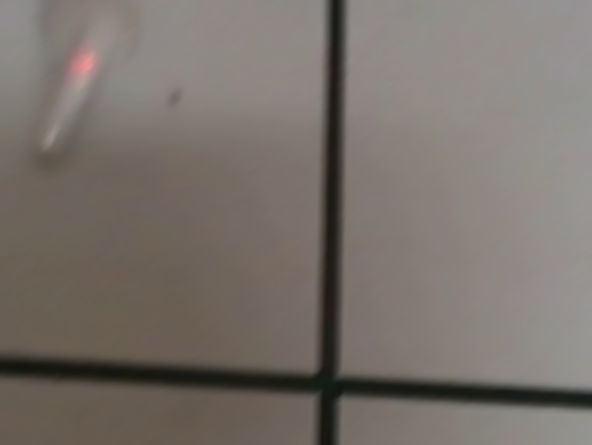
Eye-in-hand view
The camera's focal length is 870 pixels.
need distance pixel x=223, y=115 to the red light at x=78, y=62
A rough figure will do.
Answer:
31 millimetres.
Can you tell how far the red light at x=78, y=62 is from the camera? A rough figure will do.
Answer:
178 millimetres.
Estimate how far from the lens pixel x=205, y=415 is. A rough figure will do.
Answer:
161 millimetres.
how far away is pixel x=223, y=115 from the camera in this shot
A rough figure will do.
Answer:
180 millimetres.
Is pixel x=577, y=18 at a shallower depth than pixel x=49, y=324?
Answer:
No.
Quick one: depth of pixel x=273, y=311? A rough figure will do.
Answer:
169 millimetres.
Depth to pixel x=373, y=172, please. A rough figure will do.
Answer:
182 millimetres.
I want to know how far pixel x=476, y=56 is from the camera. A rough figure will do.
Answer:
195 millimetres.
